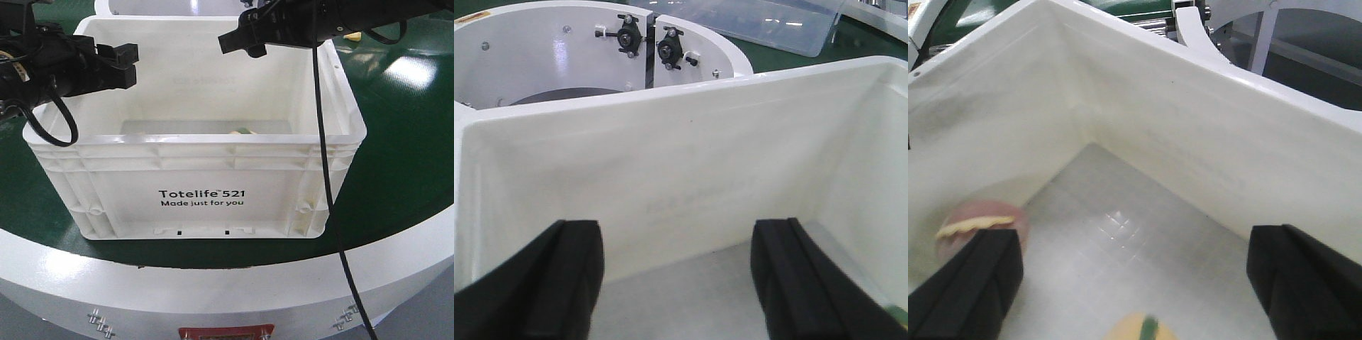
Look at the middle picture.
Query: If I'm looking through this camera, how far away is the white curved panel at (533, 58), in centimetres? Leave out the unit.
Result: 91.9
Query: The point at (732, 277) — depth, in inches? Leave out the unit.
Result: 16.5
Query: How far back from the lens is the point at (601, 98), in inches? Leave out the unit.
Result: 10.6
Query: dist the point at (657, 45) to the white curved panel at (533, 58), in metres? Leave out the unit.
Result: 0.308
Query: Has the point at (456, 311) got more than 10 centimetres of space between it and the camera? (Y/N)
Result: N.
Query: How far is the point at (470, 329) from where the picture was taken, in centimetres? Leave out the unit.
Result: 6.3
